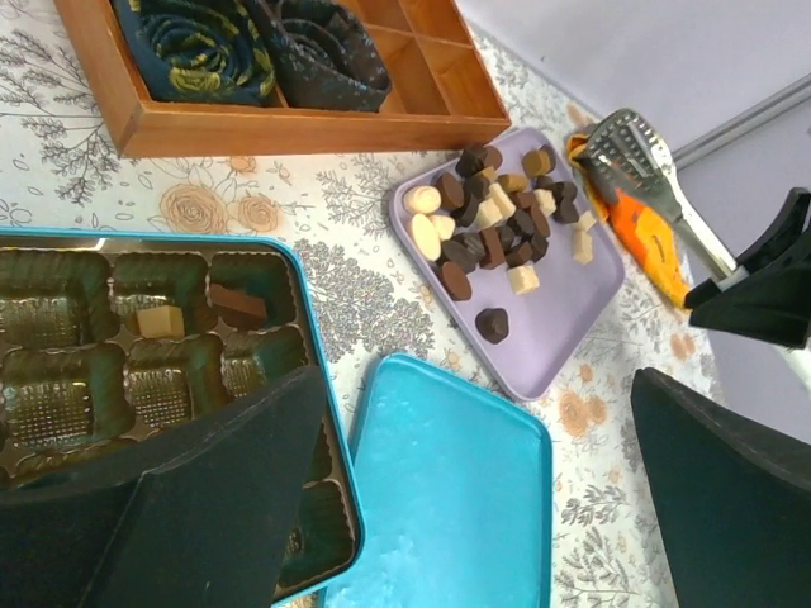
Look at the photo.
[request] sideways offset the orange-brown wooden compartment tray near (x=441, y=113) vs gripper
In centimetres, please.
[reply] 3.8 centimetres left.
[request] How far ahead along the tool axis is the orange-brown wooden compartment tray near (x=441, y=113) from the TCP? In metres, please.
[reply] 0.362 metres.
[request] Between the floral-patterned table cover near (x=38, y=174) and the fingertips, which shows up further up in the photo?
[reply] The floral-patterned table cover near (x=38, y=174).
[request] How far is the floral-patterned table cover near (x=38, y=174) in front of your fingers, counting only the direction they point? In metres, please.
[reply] 0.154 metres.
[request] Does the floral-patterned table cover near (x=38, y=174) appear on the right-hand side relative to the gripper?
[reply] No.
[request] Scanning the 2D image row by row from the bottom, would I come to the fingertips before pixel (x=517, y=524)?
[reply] No.
